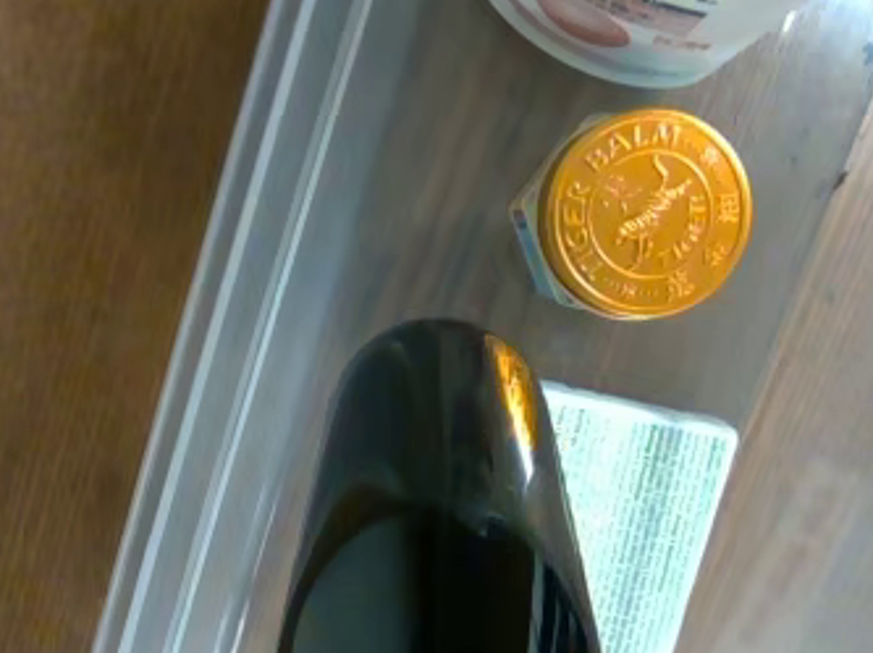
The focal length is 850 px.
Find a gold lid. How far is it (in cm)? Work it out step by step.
Pixel: (643, 226)
Opposite edges: (541, 212), (751, 212)
Span in pixels = 751 - 541 = 210 px
True span ≈ 3.9 cm
Distance from the camera = focal length * true span / span in pixels = 850 * 3.9 / 210 = 15.8 cm
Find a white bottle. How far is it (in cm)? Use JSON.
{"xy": [643, 14], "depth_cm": 14.2}
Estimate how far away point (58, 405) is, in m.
0.224
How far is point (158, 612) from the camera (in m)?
0.234
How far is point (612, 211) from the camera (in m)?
0.158
